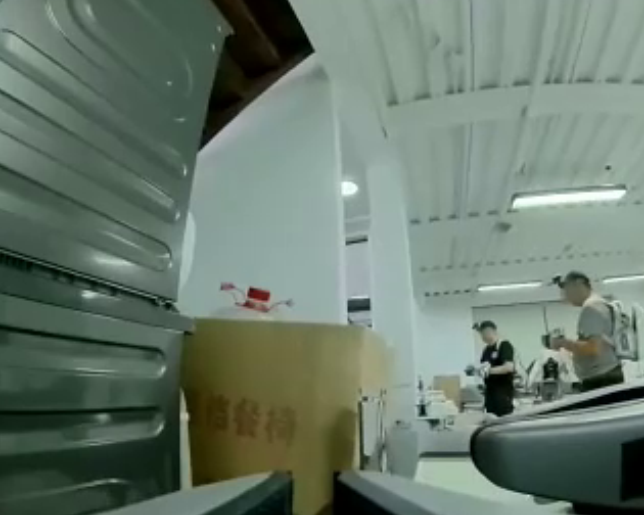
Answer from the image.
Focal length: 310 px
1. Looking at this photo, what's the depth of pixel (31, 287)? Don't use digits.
twenty-seven centimetres
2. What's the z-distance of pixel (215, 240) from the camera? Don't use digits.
one hundred fifty-two centimetres
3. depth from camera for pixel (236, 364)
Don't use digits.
sixty-six centimetres
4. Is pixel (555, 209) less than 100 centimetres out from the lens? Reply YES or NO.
NO
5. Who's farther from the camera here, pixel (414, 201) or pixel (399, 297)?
pixel (414, 201)
